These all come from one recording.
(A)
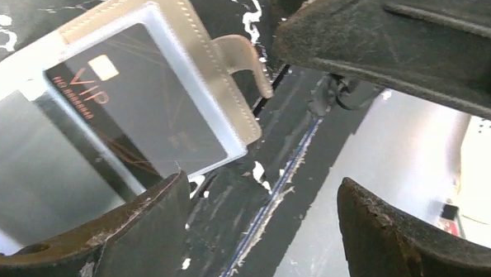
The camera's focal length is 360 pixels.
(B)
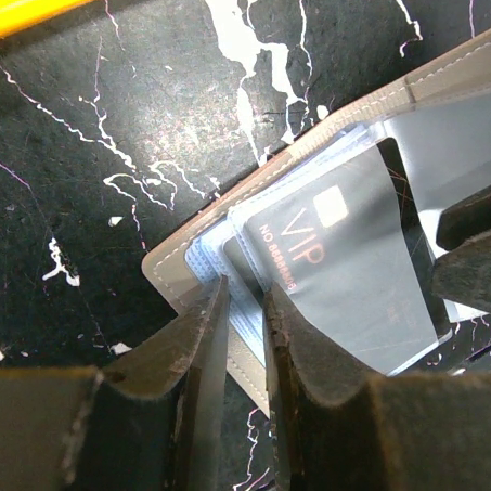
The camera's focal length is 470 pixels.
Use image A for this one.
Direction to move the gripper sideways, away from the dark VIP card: right.
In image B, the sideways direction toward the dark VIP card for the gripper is right.
